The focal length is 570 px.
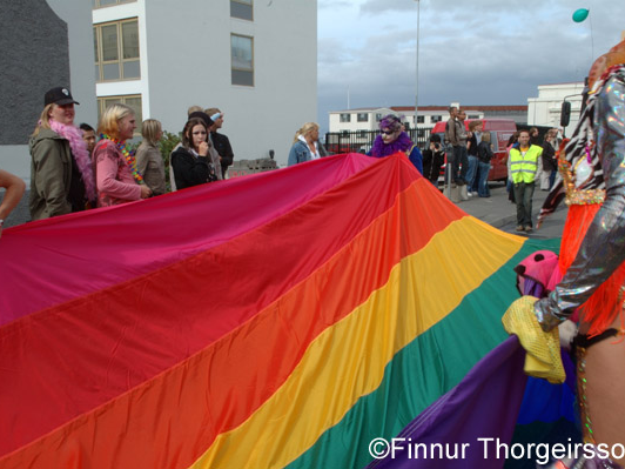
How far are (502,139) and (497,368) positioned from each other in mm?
19965

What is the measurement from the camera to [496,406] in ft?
6.72

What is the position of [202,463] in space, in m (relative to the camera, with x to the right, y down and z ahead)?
(-0.50, 1.03, 2.57)

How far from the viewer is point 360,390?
296cm

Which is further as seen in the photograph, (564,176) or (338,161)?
(338,161)

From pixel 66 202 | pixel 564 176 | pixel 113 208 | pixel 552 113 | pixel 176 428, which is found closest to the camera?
pixel 564 176

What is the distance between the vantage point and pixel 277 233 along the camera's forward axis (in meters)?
3.66

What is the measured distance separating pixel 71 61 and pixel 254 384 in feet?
20.0

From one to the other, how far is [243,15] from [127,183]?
25.4 m

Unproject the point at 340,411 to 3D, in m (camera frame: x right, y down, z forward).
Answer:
(0.14, 0.89, 2.86)

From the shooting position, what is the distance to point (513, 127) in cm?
2166

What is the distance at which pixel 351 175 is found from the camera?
159 inches

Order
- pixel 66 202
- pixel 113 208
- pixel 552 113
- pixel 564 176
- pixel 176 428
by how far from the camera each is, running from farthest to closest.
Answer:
pixel 552 113, pixel 66 202, pixel 113 208, pixel 176 428, pixel 564 176

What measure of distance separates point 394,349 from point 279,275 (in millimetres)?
824

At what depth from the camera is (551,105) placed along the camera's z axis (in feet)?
91.4

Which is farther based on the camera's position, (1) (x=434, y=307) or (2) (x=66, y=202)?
(2) (x=66, y=202)

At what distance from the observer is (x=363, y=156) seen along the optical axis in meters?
4.60

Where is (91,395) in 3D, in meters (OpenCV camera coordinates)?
(-1.07, 0.78, 2.73)

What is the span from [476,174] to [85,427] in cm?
1552

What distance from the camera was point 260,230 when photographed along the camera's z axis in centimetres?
363

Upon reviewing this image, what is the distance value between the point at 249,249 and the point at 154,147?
9.56 ft

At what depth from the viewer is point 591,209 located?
189 centimetres

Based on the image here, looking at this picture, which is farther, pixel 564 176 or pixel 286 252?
pixel 286 252
